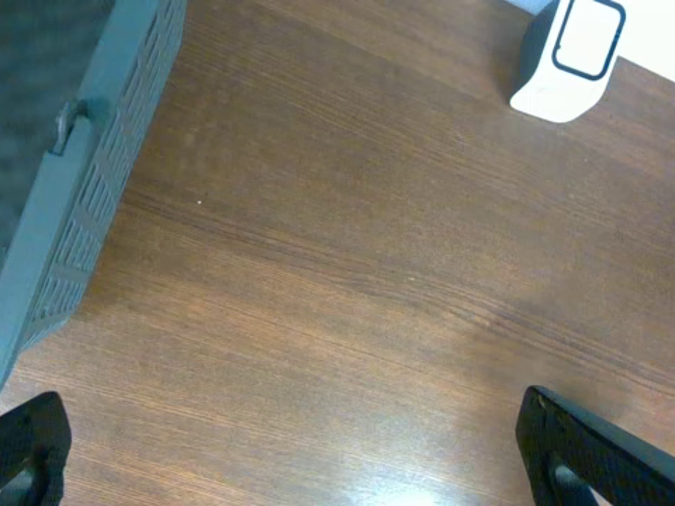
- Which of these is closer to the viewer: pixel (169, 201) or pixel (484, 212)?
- Pixel (169, 201).
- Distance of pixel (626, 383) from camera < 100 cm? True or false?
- True.
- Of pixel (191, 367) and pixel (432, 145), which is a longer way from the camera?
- Pixel (432, 145).
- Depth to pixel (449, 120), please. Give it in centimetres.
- 56.9 cm.
